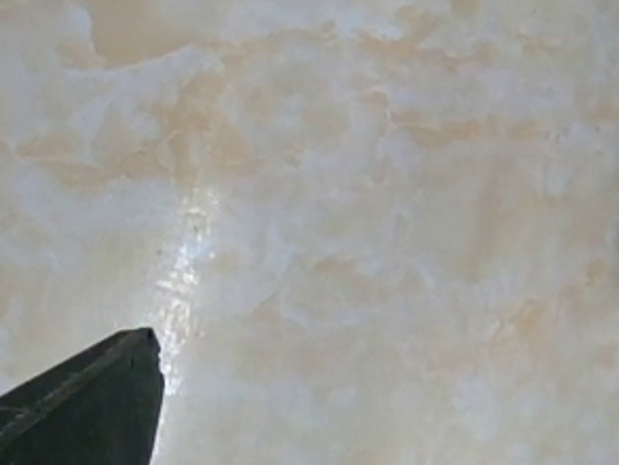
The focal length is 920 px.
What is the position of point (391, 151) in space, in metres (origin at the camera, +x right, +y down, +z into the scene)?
(0.036, -0.034, 0.383)

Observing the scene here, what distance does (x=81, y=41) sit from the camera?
0.316m

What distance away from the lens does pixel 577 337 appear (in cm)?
45.4

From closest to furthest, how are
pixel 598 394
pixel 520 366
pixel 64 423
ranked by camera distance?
pixel 64 423 < pixel 520 366 < pixel 598 394

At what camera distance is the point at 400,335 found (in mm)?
397

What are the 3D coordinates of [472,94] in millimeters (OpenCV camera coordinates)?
(73, -61, 401)

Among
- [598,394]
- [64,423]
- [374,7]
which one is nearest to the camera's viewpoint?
[64,423]

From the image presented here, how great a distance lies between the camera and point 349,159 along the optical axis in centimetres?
37.3

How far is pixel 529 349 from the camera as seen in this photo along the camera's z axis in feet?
1.436

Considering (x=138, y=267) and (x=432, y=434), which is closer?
(x=138, y=267)

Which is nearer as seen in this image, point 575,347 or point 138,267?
point 138,267

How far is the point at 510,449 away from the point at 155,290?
20.2 centimetres

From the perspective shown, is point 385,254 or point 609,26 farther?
point 609,26

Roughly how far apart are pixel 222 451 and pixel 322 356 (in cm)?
5.5

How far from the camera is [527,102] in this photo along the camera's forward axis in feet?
1.370

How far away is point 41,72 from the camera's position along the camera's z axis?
1.020 ft

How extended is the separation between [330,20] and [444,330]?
14.6 cm

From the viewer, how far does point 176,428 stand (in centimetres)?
35.0

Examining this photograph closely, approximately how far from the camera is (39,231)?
1.038ft

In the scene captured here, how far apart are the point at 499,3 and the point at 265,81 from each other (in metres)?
0.123

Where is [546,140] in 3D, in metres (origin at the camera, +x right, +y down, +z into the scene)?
(0.114, -0.044, 0.427)

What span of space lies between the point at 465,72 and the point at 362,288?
10.6cm

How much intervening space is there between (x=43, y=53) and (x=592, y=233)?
27.5 cm
